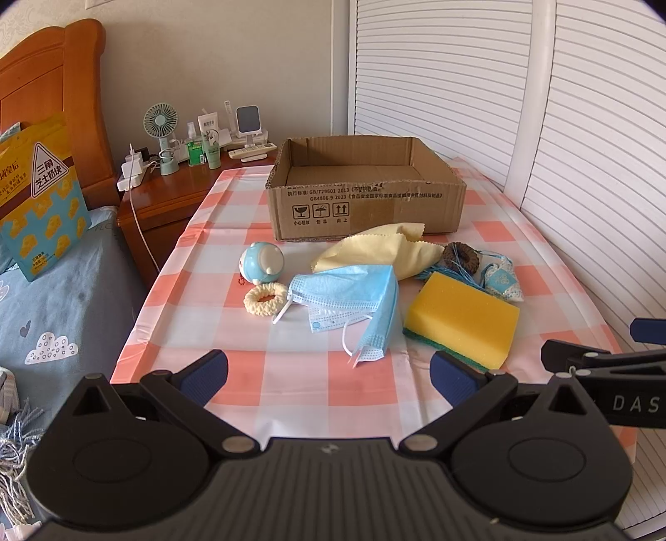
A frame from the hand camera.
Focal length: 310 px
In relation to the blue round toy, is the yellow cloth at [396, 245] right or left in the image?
right

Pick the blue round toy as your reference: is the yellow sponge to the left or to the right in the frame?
right

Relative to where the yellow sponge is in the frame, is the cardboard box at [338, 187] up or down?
up

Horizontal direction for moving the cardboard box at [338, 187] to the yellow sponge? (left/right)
right

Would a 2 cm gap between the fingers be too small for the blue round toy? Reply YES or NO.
YES.

